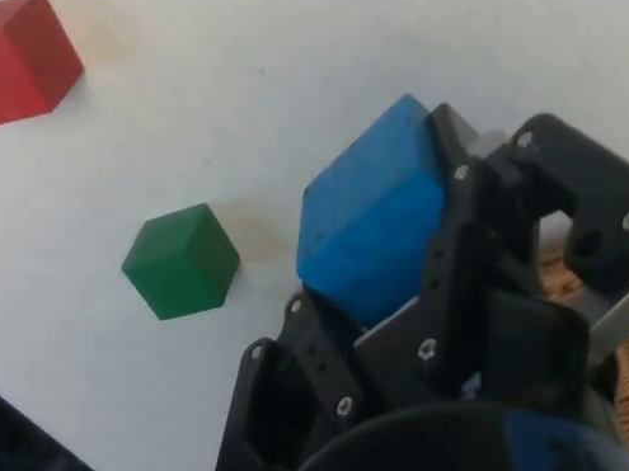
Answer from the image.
Q1. Would turning the camera right swing it toward or away from the green cube located at (181, 263)?
A1. away from

Q2. Which way should the camera pan to push the green cube located at (181, 263) further from the centre of the view, right or left?
A2. right

